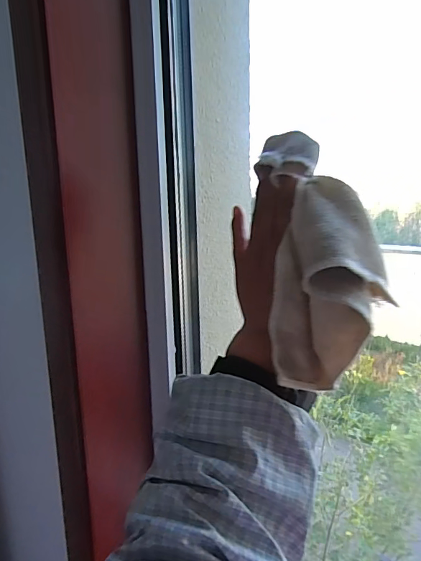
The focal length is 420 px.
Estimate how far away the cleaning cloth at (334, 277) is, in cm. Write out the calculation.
Edge pixels: (301, 131), (326, 391)
Physical span ≈ 18.7 cm
Span in the image = √((326 − 301)² + (391 − 131)²) = 261 px
Distance = focal length × physical span ÷ span in the image = 420 × 18.7 ÷ 261 = 30.1 cm
